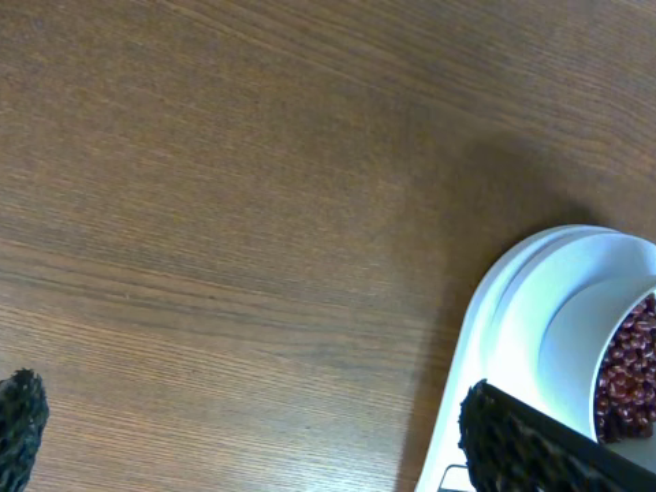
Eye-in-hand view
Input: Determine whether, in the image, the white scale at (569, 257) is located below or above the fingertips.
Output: above
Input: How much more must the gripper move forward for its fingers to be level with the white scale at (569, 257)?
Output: 15.4 centimetres
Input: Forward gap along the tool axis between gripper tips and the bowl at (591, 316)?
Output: 11.9 centimetres
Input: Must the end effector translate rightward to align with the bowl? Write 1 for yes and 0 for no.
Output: 1
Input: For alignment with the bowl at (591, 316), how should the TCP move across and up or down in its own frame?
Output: right by 17.2 centimetres, down by 6.1 centimetres
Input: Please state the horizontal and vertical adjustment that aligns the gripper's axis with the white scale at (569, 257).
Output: right by 17.6 centimetres, down by 4.4 centimetres
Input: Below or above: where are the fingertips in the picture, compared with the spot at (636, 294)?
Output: below
